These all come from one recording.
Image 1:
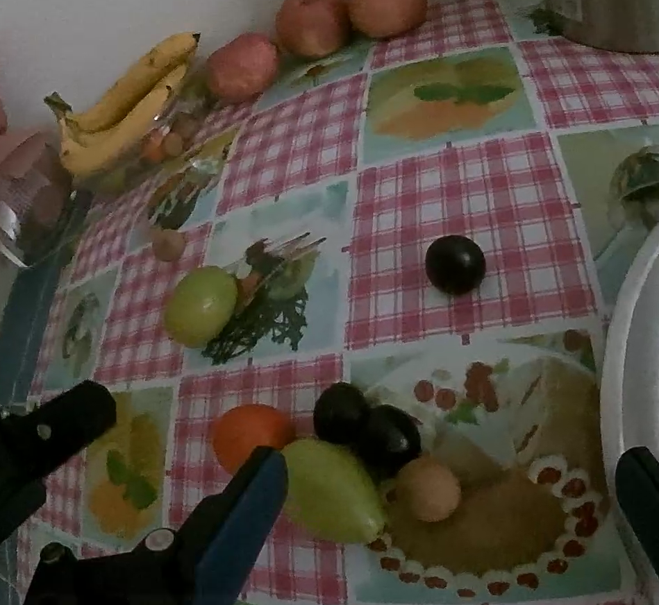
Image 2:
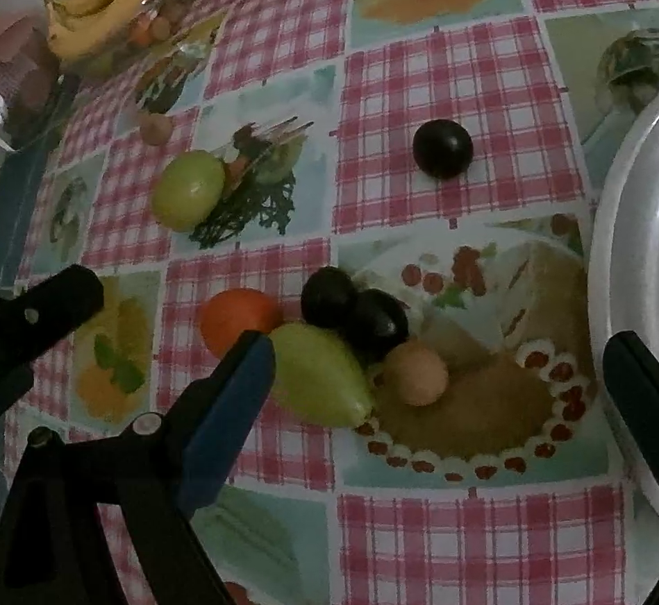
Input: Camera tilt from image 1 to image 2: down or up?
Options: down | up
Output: down
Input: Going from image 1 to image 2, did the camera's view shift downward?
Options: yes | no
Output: yes
